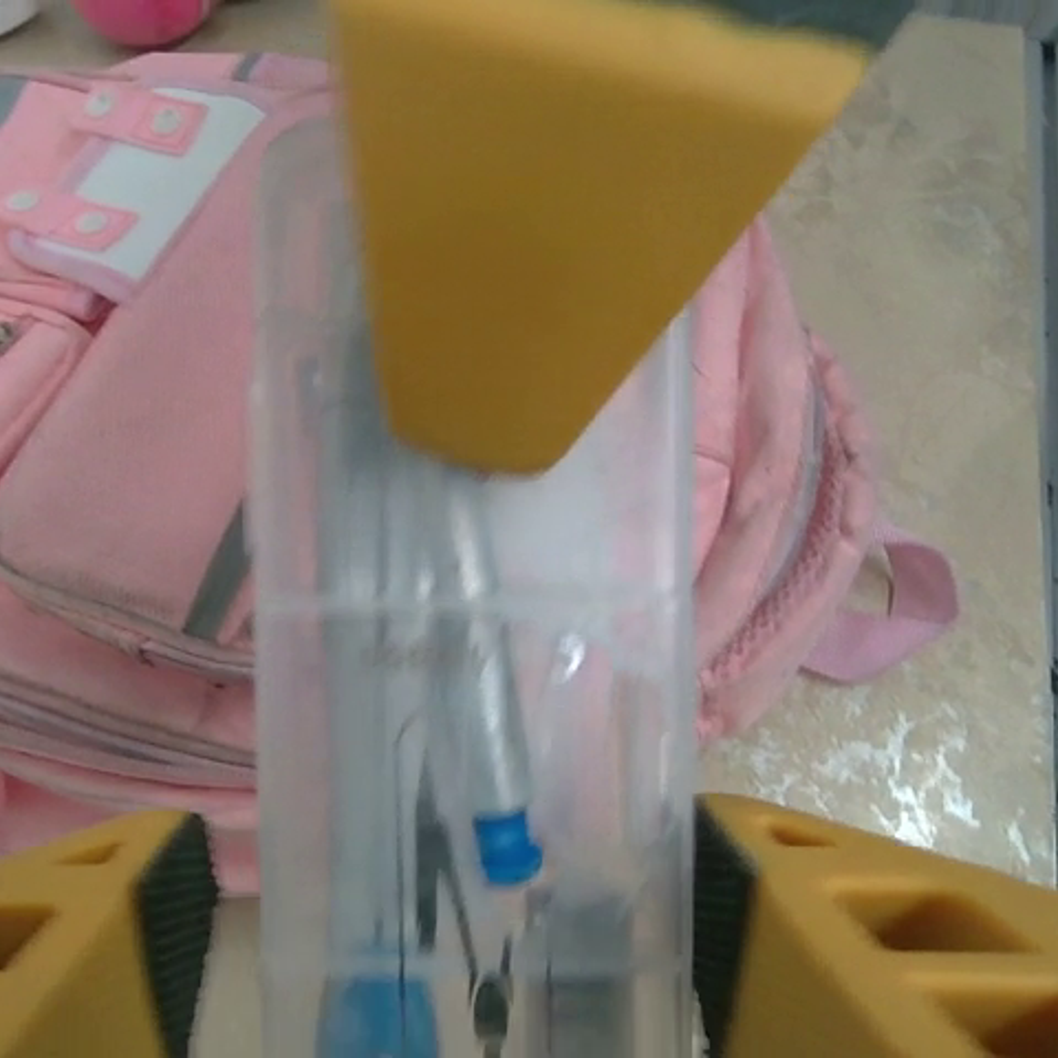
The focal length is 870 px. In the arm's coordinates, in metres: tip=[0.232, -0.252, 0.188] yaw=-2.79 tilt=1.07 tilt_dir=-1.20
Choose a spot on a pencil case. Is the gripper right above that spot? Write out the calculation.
Pencil case: at (481, 662)
Where the gripper would land: (446, 849)
Error right in the image ≈ 0.005 m
Error up in the image ≈ 0.013 m
Image right, in the arm's axes = (cos(yaw), sin(yaw)) = (cos(-2.79), sin(-2.79)) = (-0.939, -0.344)
Image up, in the arm's axes = (-sin(yaw), cos(yaw)) = (0.344, -0.939)
Move = error right × image right + error up × image up = 0.005 × (-0.939, -0.344) + 0.013 × (0.344, -0.939) = (0.000, -0.014) m
Target = tip + move = (0.232, -0.252) + (0.000, -0.014) = (0.232, -0.266) m
Distance to move = √(0.000² + (-0.014)²) = 0.014 m
Lined up (within 0.02 m)? 0.014 < 0.02, so yes
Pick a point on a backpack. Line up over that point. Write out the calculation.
Backpack: at (65, 463)
Where the gripper would land: (446, 849)
Error right in the image ≈ -0.105 m
Error up in the image ≈ 0.121 m
Image right, in the arm's axes = (cos(yaw), sin(yaw)) = (cos(-2.79), sin(-2.79)) = (-0.939, -0.344)
Image up, in the arm's axes = (-sin(yaw), cos(yaw)) = (0.344, -0.939)
Move = error right × image right + error up × image up = -0.105 × (-0.939, -0.344) + 0.121 × (0.344, -0.939) = (0.140, -0.077) m
Target = tip + move = (0.232, -0.252) + (0.140, -0.077) = (0.372, -0.329) m
Distance to move = √(0.140² + (-0.077)²) = 0.160 m
Lined up already (within 0.02 m)? 0.160 ≥ 0.02, so no
